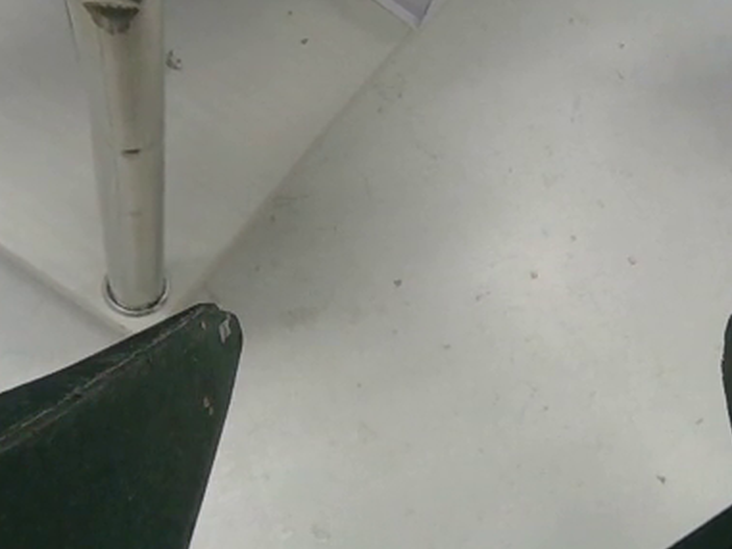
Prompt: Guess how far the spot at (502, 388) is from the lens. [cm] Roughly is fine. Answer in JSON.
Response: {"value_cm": 52}

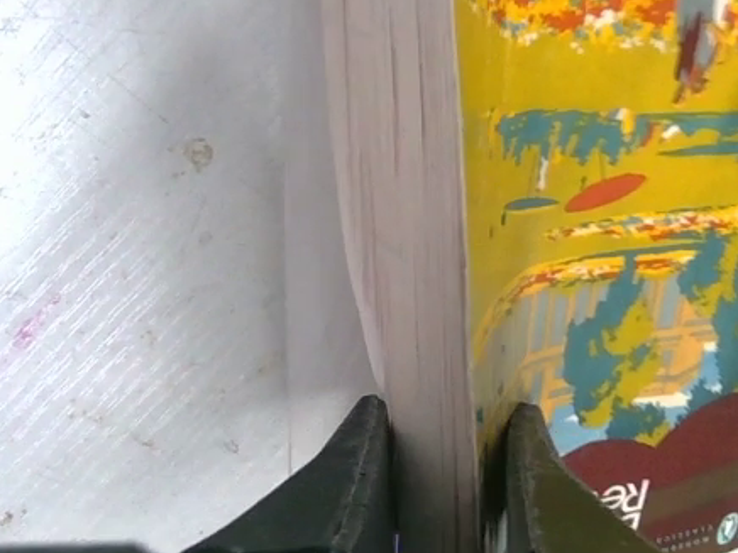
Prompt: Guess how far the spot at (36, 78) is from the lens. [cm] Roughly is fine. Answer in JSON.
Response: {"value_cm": 12}

